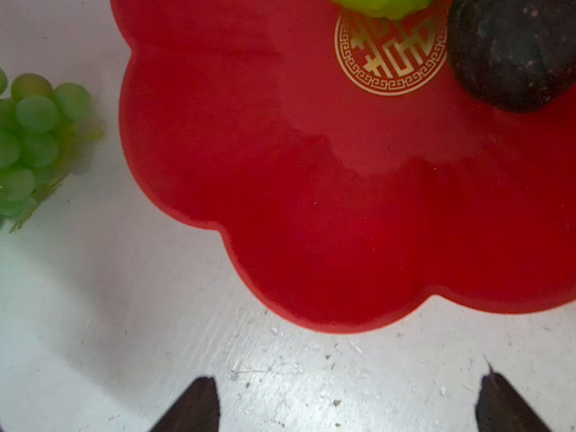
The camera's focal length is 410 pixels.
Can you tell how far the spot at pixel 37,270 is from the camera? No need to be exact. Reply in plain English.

Estimated at 11in.

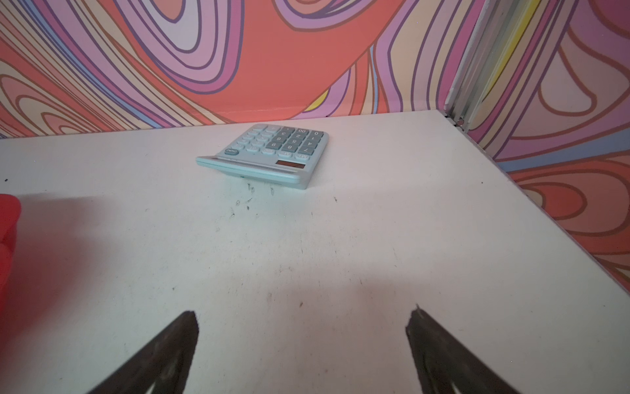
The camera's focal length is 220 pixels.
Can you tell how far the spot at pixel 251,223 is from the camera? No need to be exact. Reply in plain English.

Estimated at 9in.

